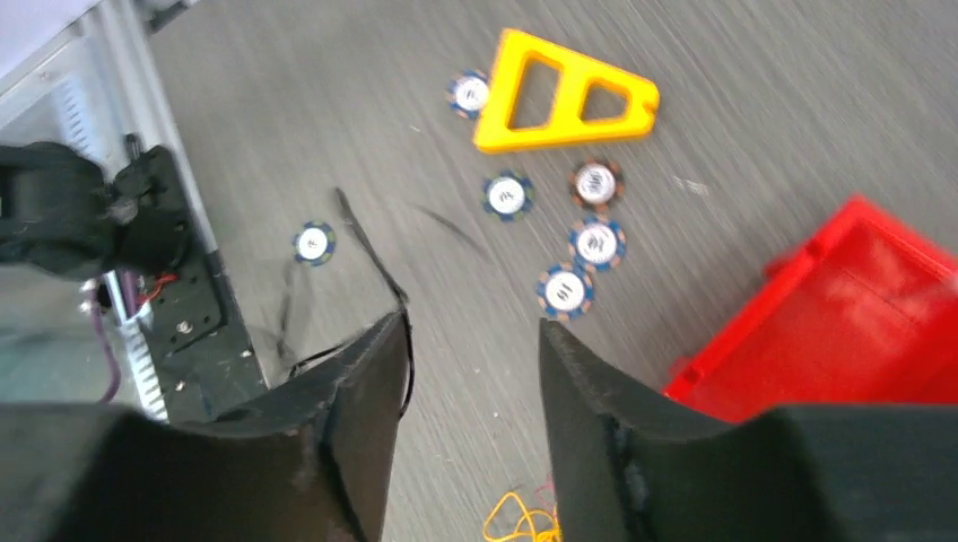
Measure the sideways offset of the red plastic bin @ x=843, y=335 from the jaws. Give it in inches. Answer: 9.0 inches right
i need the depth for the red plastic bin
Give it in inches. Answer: 12.0 inches
